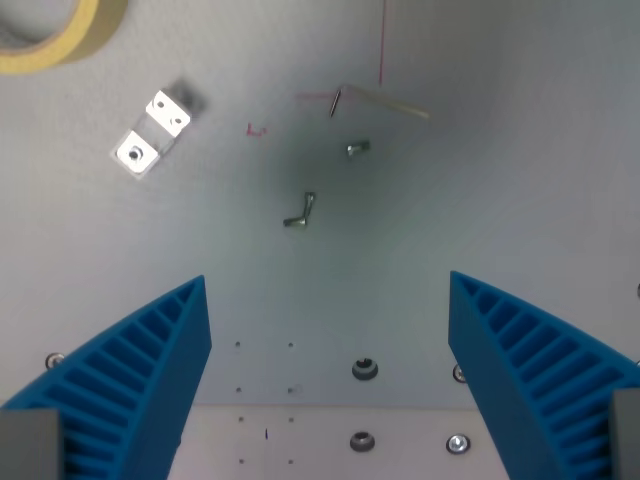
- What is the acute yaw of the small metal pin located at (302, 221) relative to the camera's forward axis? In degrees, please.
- roughly 39°
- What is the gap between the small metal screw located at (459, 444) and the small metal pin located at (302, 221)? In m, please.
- roughly 0.19 m
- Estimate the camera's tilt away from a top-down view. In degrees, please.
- roughly 19°
